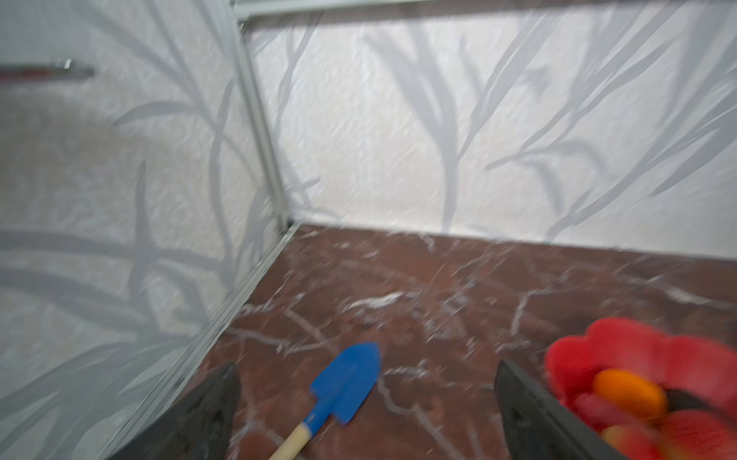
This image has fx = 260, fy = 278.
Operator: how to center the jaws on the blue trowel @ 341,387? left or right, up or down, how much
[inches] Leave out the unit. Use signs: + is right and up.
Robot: (-1.1, -8.2)
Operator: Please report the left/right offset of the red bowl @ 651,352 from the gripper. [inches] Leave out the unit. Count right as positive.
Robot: 12.7
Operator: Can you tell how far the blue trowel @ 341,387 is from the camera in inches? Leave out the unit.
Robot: 12.2
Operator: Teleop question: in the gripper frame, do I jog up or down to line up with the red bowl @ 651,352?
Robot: down
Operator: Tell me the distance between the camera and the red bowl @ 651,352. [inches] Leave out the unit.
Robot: 11.5
